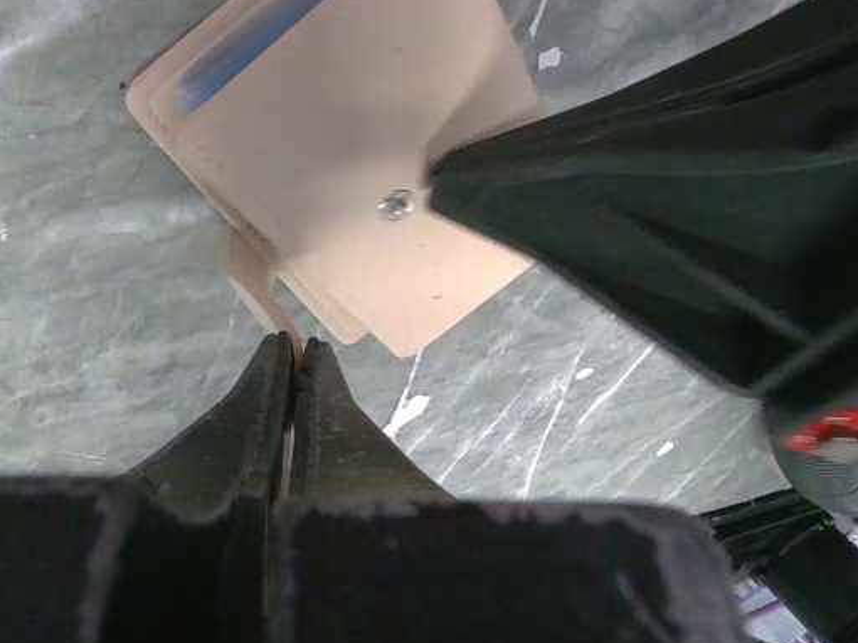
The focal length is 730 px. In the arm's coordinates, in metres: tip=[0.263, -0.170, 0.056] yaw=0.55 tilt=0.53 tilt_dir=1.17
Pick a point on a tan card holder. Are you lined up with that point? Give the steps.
Tan card holder: at (352, 68)
Going straight down, the gripper lands at: (229, 240)
Gap right in the image ≈ 0.021 m
Gap up in the image ≈ 0.050 m
Image right, in the arm's axes = (cos(yaw), sin(yaw)) = (cos(0.55), sin(0.55)) = (0.853, 0.523)
Image up, in the arm's axes = (-sin(yaw), cos(yaw)) = (-0.523, 0.853)
Move = gap right × image right + gap up × image up = 0.021 × (0.853, 0.523) + 0.050 × (-0.523, 0.853) = (-0.008, 0.054) m
Target = tip + move = (0.263, -0.170) + (-0.008, 0.054) = (0.255, -0.116) m
Distance to move = √((-0.008)² + 0.054²) = 0.055 m
Lined up (within 0.02 m)? 0.055 ≥ 0.02, so no
